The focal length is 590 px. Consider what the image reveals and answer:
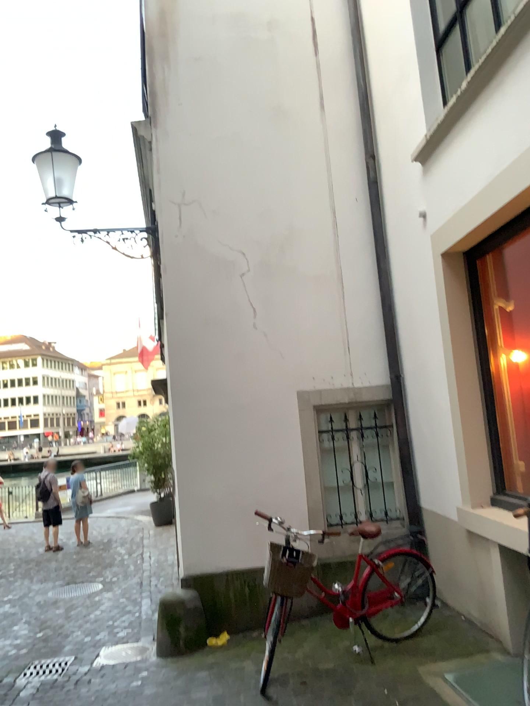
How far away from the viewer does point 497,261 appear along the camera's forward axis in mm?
4477

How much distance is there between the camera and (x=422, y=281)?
4.84 m

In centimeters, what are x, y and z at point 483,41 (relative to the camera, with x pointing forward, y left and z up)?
(413, -153, 213)

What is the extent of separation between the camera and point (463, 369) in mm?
4484

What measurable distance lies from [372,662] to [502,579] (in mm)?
1027

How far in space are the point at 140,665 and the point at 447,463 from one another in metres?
2.80

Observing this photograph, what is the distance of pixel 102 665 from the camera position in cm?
450

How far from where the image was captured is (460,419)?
14.6ft

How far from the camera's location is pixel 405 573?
445cm

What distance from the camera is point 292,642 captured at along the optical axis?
4.42 metres

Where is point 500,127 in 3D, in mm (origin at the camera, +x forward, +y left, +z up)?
(3438, -1372, 1272)

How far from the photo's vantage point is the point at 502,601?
12.7 feet

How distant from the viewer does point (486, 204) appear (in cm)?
370

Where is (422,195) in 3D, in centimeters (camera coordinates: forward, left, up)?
(472, -126, 119)
